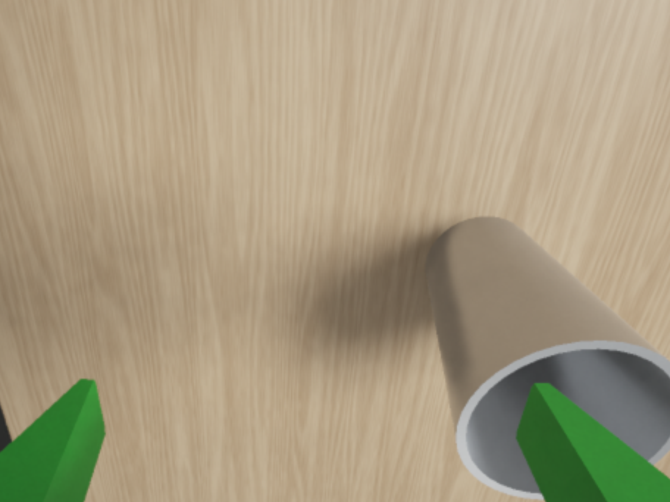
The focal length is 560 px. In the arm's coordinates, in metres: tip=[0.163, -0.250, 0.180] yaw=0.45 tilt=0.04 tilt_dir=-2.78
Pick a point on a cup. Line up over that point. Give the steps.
Cup: at (528, 320)
Spot straight below the gripper: (303, 179)
Gap right in the image: about 0.069 m
Gap up in the image: about -0.010 m
Image right, in the arm's axes = (cos(yaw), sin(yaw)) = (cos(0.45), sin(0.45)) = (0.900, 0.435)
Image up, in the arm's axes = (-sin(yaw), cos(yaw)) = (-0.435, 0.900)
Move = gap right * image right + gap up * image up = 0.069 * (0.900, 0.435) + (-0.010) * (-0.435, 0.900) = (0.066, 0.021) m
Target = tip + move = (0.163, -0.250) + (0.066, 0.021) = (0.229, -0.229) m
Distance to move = sqrt(0.066^2 + 0.021^2) = 0.069 m
Lined up already (within 0.02 m)? 0.069 >= 0.02, so no
